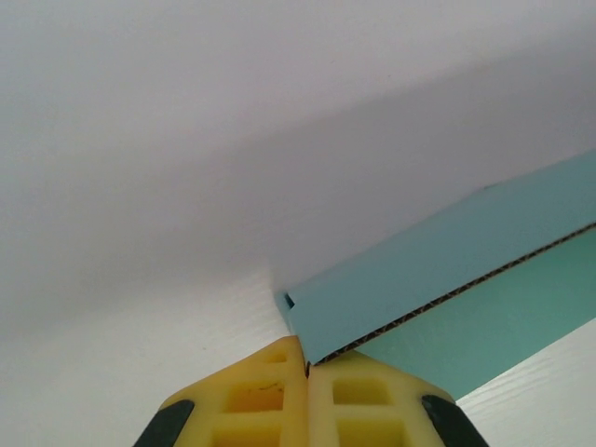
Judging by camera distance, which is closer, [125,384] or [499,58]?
[125,384]

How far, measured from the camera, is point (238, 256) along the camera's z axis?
20.8 centimetres

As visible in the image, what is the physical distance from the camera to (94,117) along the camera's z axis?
206 millimetres

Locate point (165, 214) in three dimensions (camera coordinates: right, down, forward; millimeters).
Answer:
(-73, -5, 206)

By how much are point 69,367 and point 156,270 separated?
0.220 feet

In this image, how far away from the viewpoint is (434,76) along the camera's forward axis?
0.769ft

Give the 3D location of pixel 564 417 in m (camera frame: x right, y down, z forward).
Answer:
(0.165, 0.118, 0.221)

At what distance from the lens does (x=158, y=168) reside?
20.8 cm

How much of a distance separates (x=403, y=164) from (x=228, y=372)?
18.5cm

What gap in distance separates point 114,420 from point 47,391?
0.038m

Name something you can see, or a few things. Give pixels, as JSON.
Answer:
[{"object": "raised teal panel", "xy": [438, 270]}]

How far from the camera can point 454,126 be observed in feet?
0.764

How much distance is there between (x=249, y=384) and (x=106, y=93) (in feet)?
0.655

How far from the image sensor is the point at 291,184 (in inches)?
8.50

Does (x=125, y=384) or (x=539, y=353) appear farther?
(x=539, y=353)

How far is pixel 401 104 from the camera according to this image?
230 millimetres

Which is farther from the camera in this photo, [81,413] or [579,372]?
[579,372]

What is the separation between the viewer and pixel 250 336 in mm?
205
